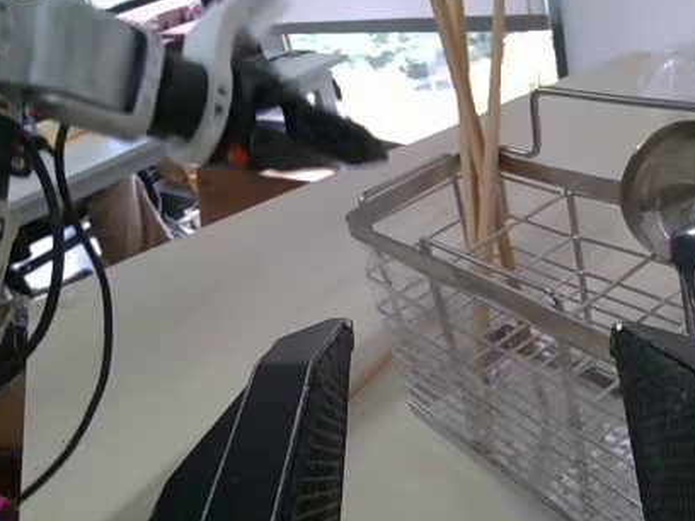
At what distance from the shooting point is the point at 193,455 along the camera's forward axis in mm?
68

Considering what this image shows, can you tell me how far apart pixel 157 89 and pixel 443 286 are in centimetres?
18.0

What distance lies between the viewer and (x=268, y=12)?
396 millimetres

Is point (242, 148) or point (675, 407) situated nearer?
point (675, 407)

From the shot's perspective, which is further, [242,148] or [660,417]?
[242,148]

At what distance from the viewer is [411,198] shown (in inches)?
13.14

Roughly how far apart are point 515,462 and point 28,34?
12.07 inches

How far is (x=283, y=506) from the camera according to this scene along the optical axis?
60 millimetres

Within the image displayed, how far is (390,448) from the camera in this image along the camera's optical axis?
0.375 metres

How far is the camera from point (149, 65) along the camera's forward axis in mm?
346

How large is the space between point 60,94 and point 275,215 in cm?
40.3

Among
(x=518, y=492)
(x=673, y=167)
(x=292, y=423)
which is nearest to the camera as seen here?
(x=292, y=423)

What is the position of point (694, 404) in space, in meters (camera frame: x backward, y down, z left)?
(-0.070, 0.016, -0.038)

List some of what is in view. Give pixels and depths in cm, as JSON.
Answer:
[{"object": "metal spoon", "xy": [685, 196], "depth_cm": 23.2}]

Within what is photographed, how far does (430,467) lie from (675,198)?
0.195m

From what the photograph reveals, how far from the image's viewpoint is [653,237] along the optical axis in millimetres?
240

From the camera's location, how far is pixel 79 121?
347 mm

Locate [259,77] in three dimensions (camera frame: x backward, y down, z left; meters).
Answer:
(-0.383, -0.101, 0.048)
